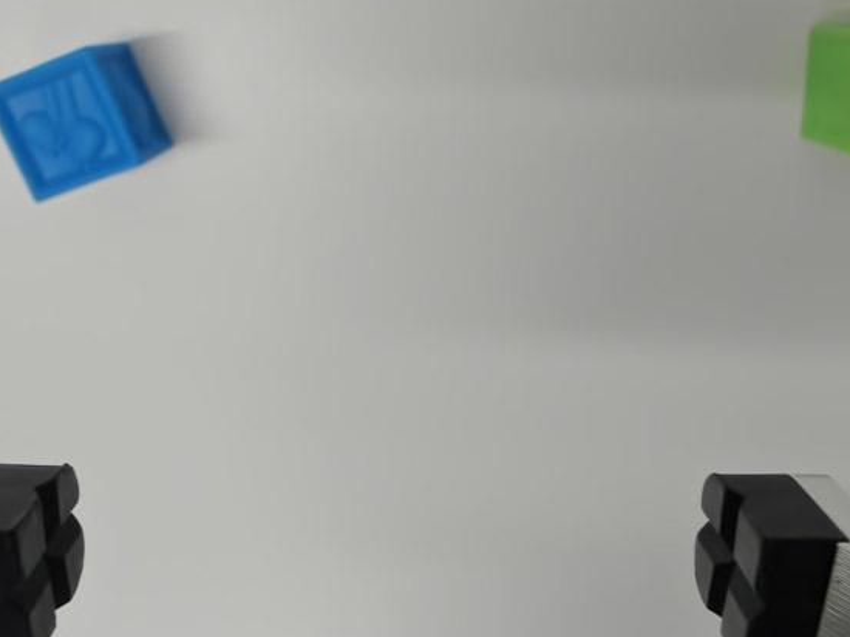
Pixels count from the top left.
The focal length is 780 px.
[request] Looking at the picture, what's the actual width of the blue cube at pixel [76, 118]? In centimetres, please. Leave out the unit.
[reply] 6.9
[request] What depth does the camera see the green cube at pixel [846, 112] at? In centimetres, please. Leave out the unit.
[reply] 35.1
